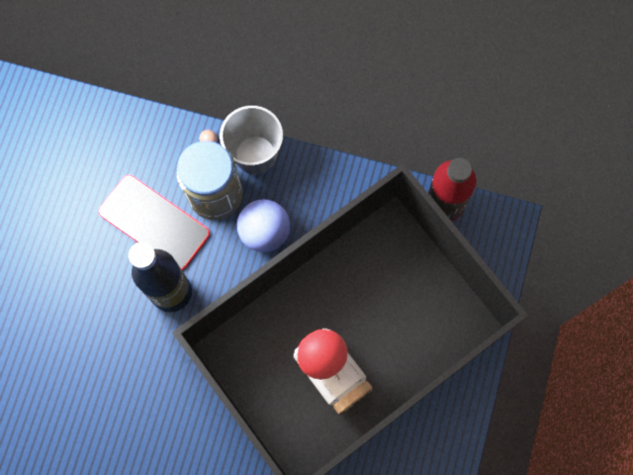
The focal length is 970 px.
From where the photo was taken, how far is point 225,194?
1.31m

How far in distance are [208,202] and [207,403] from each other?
0.916 ft

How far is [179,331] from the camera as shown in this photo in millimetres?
1257

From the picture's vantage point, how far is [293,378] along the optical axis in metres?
1.36

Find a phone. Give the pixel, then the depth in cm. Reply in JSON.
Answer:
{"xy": [153, 220], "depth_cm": 140.9}

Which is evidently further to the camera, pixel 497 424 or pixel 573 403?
pixel 497 424

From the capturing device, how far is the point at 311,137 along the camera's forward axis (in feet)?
7.54

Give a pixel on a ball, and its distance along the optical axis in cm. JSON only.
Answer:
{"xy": [263, 226], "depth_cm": 133.8}

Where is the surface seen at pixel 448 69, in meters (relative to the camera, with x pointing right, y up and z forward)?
(0.317, 0.402, 2.337)

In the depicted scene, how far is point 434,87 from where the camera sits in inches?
91.58

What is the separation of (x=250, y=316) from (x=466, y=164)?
37.1 cm

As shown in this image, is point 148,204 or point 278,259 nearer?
point 278,259

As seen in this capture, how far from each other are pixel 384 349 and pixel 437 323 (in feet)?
0.28

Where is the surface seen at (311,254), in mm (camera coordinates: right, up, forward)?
(-8, -24, 1376)

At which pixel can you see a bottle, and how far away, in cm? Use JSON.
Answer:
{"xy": [159, 277], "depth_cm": 122.5}

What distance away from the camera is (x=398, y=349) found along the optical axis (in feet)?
4.48

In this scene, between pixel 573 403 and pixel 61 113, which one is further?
pixel 573 403

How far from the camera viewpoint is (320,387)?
1307 millimetres

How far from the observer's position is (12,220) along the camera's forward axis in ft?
4.66

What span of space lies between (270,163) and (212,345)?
27.1cm
